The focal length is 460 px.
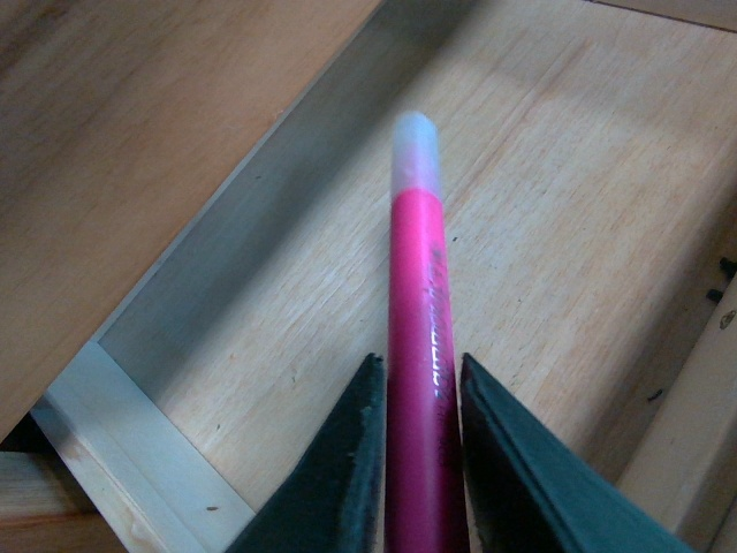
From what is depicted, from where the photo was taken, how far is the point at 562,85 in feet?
0.815

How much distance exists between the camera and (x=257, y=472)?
0.212 meters

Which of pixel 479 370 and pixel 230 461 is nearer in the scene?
pixel 479 370

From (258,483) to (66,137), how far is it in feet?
0.542

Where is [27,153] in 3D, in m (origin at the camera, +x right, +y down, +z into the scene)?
(-0.073, -0.028, 0.097)

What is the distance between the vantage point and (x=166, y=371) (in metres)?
0.246

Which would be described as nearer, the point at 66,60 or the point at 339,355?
the point at 66,60

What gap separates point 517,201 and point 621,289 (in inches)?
2.52

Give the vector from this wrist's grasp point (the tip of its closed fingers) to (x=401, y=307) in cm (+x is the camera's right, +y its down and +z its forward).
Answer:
(-0.3, -1.3, 0.4)

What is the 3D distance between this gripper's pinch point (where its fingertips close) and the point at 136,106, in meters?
0.092

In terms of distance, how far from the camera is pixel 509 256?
0.716 ft

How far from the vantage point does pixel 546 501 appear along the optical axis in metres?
0.062

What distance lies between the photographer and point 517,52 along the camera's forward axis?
0.876ft

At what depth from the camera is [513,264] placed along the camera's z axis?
0.216 meters

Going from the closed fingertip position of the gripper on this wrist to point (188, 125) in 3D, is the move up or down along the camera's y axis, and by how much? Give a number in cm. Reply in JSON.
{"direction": "up", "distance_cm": 6.2}

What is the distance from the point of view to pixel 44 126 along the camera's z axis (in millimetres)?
96

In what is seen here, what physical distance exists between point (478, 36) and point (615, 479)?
0.253 metres

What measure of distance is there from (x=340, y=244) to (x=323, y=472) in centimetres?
19.2

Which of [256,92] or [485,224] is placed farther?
[485,224]

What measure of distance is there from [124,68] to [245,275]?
0.166 meters

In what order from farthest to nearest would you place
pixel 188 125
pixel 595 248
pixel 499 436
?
1. pixel 595 248
2. pixel 188 125
3. pixel 499 436

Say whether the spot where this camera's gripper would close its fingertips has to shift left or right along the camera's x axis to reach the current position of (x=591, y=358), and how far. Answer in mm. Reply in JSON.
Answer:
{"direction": "right", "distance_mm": 83}

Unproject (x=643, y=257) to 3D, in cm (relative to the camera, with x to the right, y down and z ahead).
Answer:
(12.1, -1.1, 20.1)

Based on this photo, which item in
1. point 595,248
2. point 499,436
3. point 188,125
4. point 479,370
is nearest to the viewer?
point 499,436

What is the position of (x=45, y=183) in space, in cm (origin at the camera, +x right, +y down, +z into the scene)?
(-7.4, -2.3, 10.4)

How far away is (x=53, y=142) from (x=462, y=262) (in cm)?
17.0

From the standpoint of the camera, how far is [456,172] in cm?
24.5
